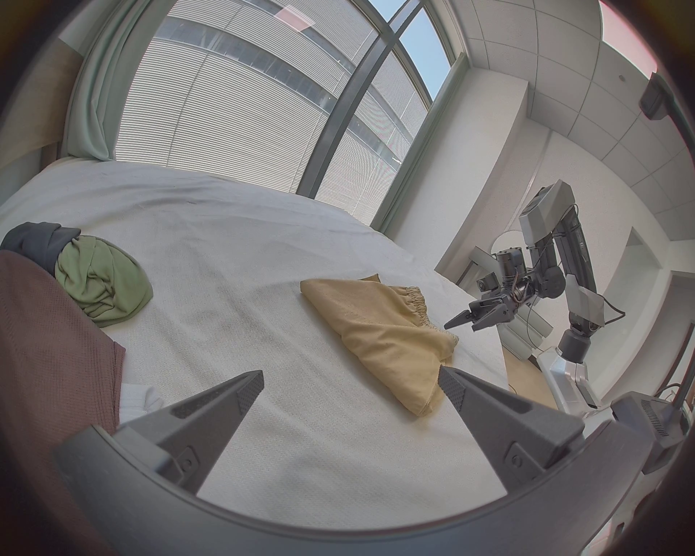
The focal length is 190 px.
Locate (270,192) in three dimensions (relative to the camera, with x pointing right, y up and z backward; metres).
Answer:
(-0.426, 0.476, -0.937)

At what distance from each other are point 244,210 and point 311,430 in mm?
577

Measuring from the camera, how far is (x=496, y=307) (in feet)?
0.99

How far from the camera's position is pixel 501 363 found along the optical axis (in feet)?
1.37

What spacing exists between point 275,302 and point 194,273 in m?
0.13

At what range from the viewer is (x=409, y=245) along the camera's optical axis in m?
2.04

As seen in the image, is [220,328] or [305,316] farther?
[305,316]

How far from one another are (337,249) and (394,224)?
1.72 m

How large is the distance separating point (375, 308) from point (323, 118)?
148.1 centimetres

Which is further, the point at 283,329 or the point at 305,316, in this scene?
the point at 305,316

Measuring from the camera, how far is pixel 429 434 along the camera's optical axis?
17.2 cm

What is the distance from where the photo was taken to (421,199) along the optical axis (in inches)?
74.19

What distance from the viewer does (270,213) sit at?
59.5cm

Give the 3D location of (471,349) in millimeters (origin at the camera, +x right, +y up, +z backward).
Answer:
(312, -180, -404)

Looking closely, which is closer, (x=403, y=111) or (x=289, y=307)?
(x=289, y=307)

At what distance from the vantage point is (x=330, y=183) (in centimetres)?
145.6

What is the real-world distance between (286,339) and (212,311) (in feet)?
0.32

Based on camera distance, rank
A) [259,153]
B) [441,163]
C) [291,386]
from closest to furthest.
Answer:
1. [291,386]
2. [259,153]
3. [441,163]

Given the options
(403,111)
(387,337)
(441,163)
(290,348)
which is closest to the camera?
(290,348)

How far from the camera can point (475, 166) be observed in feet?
4.99

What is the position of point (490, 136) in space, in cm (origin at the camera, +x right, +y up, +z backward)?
(150.0, 148.7, -135.6)

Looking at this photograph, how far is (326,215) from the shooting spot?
0.97 meters
